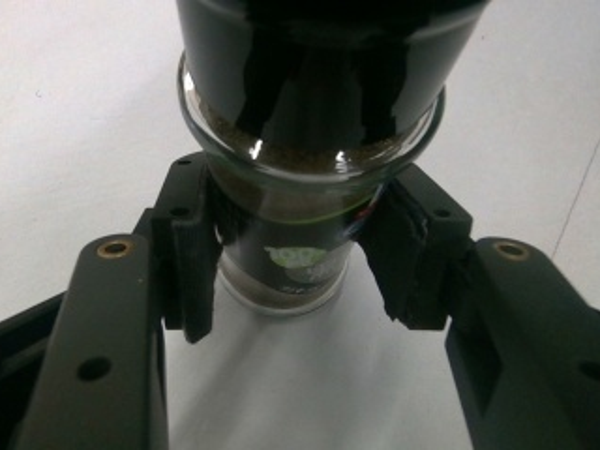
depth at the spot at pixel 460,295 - 6.3 centimetres
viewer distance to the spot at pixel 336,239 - 7.6 centimetres
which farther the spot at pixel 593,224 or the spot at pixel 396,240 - the spot at pixel 593,224
